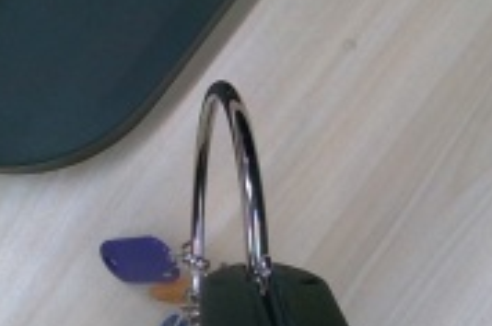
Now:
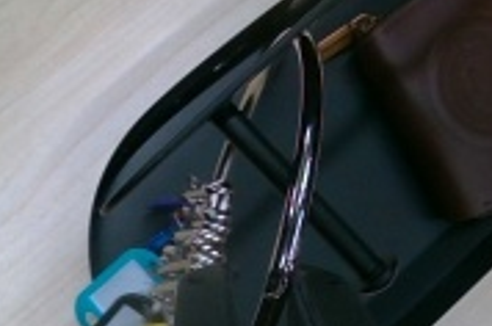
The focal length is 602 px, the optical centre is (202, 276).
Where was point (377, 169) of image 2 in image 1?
out of view
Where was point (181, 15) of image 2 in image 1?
out of view
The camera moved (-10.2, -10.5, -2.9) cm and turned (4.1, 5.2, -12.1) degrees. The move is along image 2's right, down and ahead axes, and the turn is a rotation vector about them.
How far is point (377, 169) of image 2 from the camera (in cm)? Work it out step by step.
In image 1: out of view, so can't triangulate
Depth ≈ 29.3 cm
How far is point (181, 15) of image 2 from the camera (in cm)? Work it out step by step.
In image 1: out of view, so can't triangulate
Depth ≈ 27.8 cm
